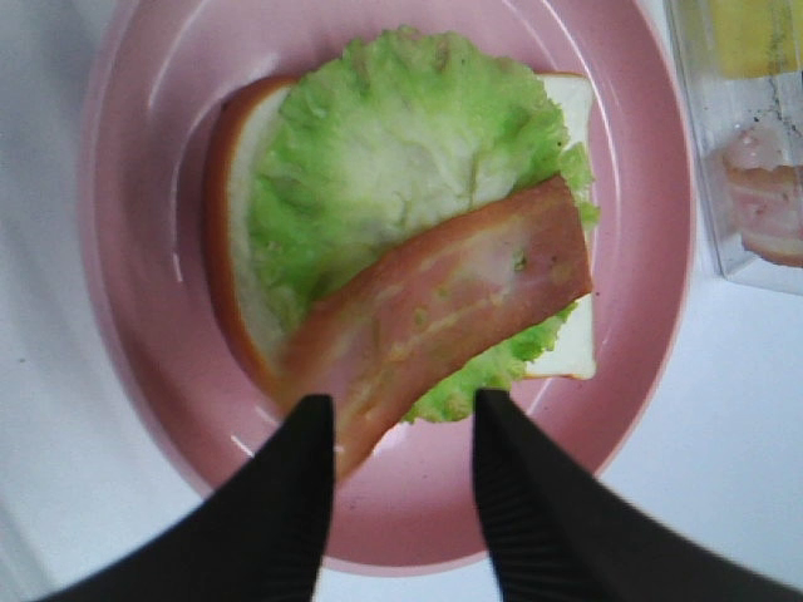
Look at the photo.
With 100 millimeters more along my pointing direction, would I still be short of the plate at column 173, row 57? No.
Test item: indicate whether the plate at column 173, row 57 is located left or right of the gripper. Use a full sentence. With the gripper as reference, the plate at column 173, row 57 sits to the left.
